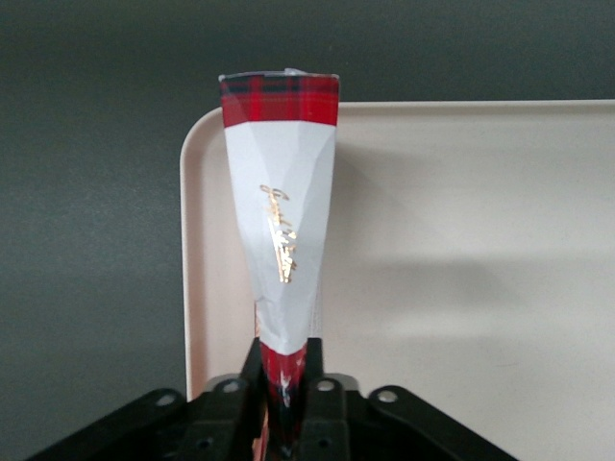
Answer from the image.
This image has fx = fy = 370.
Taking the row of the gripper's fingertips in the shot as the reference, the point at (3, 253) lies above it.
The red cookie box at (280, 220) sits 0.11 meters from the camera.
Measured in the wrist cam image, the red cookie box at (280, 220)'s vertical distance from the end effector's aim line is 0.06 meters up.
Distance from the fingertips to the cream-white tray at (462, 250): 0.13 meters.
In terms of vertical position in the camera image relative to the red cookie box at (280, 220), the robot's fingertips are further down.
